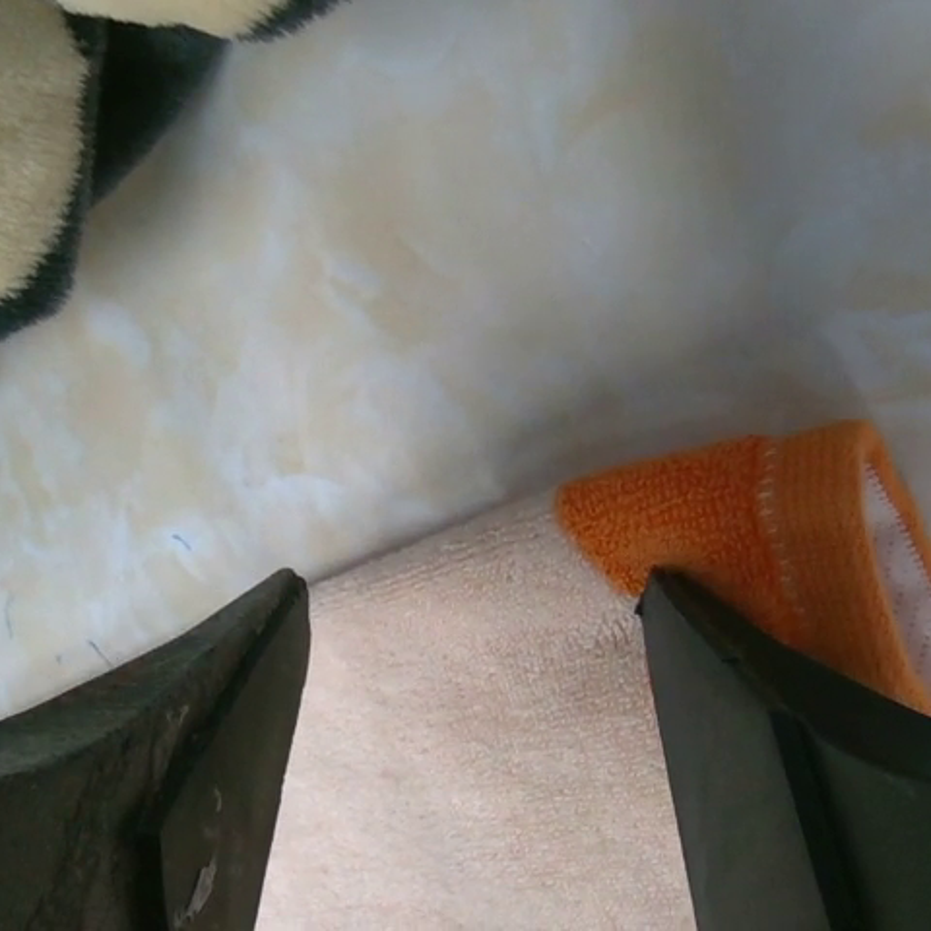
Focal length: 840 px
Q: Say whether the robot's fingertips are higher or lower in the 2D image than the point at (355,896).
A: higher
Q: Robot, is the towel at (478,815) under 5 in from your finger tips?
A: yep
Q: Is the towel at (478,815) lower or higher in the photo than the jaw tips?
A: lower
